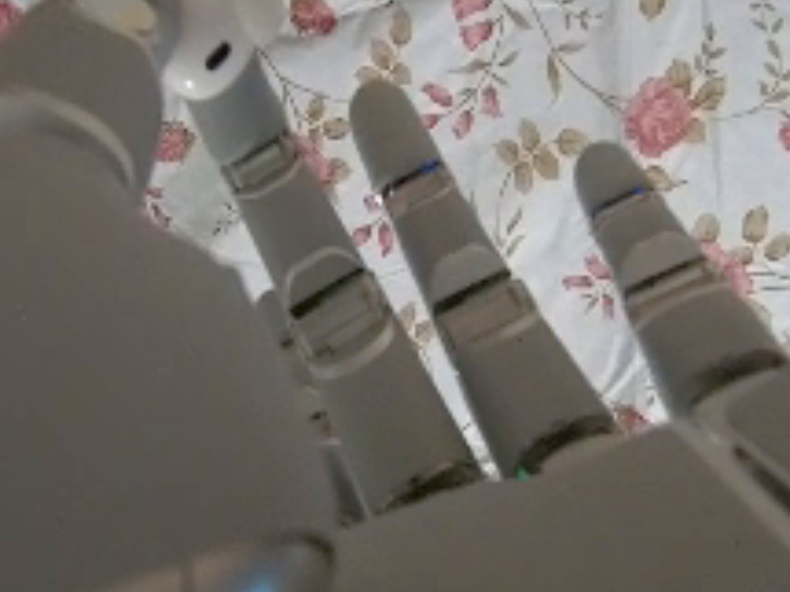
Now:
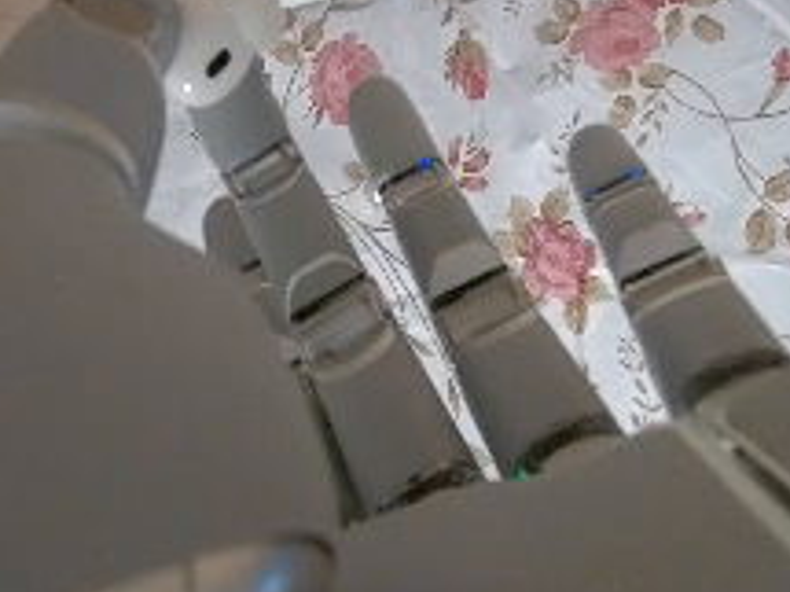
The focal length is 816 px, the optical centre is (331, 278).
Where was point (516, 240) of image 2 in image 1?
out of view
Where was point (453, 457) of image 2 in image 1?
on the gripper
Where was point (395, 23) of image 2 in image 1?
out of view
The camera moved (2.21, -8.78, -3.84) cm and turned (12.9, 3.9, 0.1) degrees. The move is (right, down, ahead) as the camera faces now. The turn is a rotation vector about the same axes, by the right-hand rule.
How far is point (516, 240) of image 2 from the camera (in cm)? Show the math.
In image 1: out of view, so can't triangulate
Depth: about 62.7 cm
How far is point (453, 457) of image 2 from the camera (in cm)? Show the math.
In image 1: it moves with the camera, so can't triangulate
Depth: about 12.0 cm
